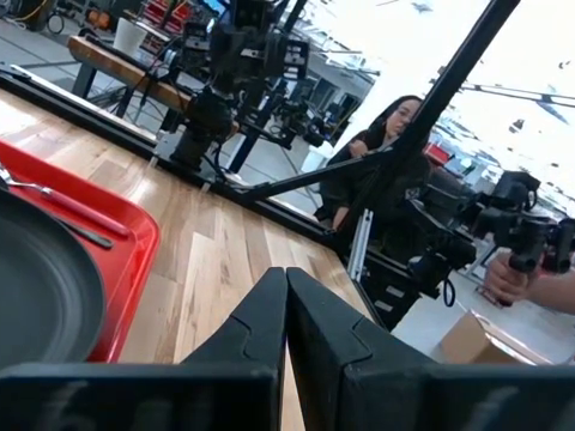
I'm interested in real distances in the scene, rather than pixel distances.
The spot at (156, 47) and the spot at (294, 230) sit about 1.585 metres from each other.
Seen from the camera, of the spot at (55, 254) and the spot at (156, 47) the further one is the spot at (156, 47).
From the camera's viewpoint, the farther of the spot at (176, 165) and the spot at (338, 103) is the spot at (338, 103).
